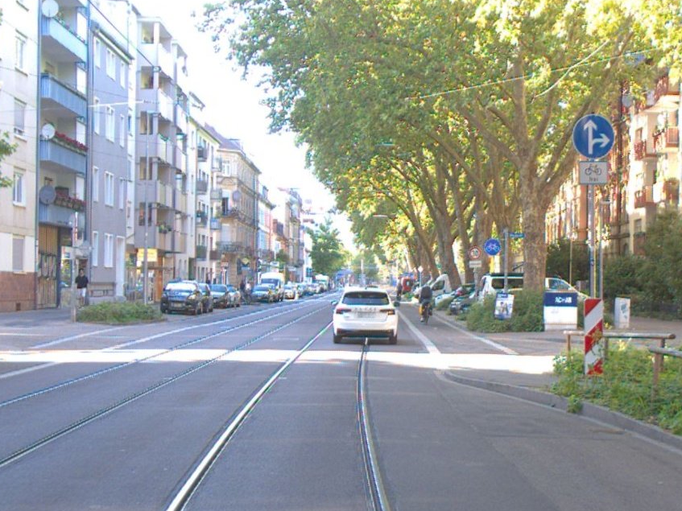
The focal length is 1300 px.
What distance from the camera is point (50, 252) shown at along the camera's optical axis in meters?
62.4

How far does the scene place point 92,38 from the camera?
6995cm

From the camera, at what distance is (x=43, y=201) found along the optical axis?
195ft

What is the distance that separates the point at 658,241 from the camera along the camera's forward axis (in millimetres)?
64077

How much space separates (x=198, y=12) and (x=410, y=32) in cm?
923

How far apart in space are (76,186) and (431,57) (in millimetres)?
29390

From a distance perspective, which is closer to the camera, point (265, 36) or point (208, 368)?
point (208, 368)

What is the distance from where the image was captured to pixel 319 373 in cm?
2258

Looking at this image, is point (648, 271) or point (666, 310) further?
point (648, 271)

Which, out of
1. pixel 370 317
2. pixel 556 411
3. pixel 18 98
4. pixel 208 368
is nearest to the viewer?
pixel 556 411

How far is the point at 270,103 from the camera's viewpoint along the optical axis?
50.2 meters

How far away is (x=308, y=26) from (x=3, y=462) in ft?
108

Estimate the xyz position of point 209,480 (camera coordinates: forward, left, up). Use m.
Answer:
(10.34, 1.04, -1.70)

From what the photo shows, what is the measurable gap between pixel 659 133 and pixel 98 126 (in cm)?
3109

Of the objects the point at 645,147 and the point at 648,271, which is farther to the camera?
the point at 645,147

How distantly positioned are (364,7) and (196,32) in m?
6.41

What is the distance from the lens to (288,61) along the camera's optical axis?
49.5 meters

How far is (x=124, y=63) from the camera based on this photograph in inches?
3120

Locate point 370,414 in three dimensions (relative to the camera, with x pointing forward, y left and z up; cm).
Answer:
(1552, -36, -181)

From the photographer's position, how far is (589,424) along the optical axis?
607 inches

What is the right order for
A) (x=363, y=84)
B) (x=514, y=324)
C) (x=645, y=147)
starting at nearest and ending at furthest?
(x=514, y=324)
(x=363, y=84)
(x=645, y=147)

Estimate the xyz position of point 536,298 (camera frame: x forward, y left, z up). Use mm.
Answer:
(47302, -7177, -1525)

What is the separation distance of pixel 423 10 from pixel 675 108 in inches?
1216
